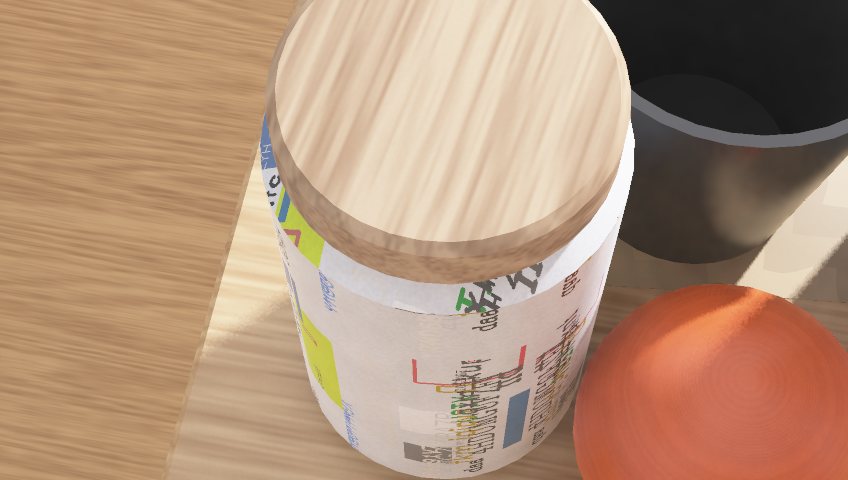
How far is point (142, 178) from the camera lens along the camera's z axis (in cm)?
133.7

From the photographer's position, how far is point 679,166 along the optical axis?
12.51 inches

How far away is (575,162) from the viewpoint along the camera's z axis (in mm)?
247

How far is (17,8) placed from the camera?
142.1cm

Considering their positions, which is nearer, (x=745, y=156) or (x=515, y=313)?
(x=515, y=313)

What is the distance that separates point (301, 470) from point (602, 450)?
85 mm

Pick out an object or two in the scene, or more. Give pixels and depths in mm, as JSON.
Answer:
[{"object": "jar", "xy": [446, 216], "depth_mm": 242}]

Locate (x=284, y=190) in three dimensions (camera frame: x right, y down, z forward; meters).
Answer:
(-0.026, -0.009, 0.264)

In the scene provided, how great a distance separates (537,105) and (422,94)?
2.0 cm

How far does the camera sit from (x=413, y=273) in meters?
0.248

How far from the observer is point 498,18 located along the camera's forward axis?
10.23 inches

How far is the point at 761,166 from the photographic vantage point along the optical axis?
0.309 m

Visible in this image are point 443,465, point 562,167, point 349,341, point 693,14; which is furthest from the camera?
point 693,14

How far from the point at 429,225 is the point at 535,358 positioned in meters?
0.059

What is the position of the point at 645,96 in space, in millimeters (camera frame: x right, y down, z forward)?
(62, -40, 399)

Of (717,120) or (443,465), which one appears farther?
(717,120)

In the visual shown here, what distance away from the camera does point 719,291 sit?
1.041ft

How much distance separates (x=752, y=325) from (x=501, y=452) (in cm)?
7.0
